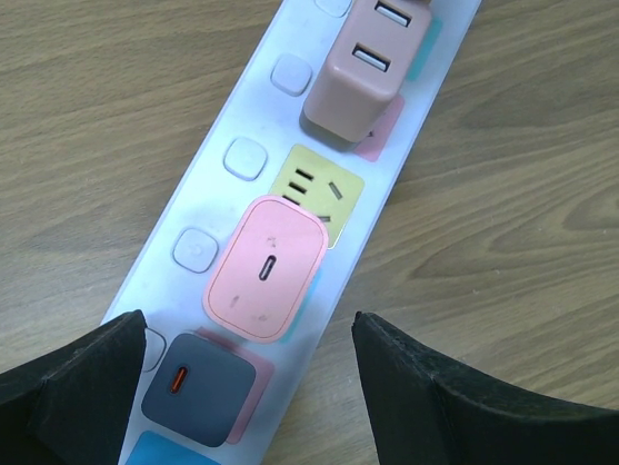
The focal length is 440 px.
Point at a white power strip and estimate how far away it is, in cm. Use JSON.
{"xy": [259, 116], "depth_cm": 17.6}
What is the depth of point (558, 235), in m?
0.22
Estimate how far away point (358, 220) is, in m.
0.18
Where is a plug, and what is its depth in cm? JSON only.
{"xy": [376, 47], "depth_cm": 13.7}
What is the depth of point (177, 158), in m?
0.20
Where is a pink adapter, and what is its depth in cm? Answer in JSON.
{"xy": [271, 258], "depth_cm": 12.8}
